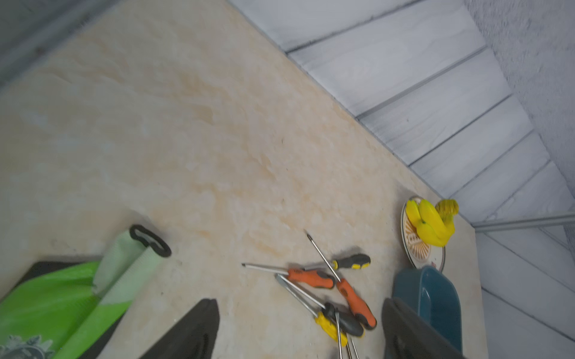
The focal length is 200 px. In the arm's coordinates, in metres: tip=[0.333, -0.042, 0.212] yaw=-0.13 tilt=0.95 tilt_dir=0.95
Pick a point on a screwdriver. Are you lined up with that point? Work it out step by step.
Screwdriver: pixel (358, 305)
Going straight down, the gripper lands at: (205, 277)
Gap right in the image ≈ 0.247 m
Gap up in the image ≈ -0.049 m
Image right, in the arm's axes = (cos(yaw), sin(yaw)) = (cos(-0.13), sin(-0.13)) = (0.992, -0.130)
Image up, in the arm's axes = (-sin(yaw), cos(yaw)) = (0.130, 0.992)
Move = gap right × image right + gap up × image up = 0.247 × (0.992, -0.130) + (-0.049) × (0.130, 0.992) = (0.239, -0.081) m
Target = tip + move = (0.333, -0.042) + (0.239, -0.081) = (0.572, -0.123) m
Distance to move = √(0.239² + (-0.081)²) = 0.252 m
Lined up (within 0.02 m)? 0.252 ≥ 0.02, so no
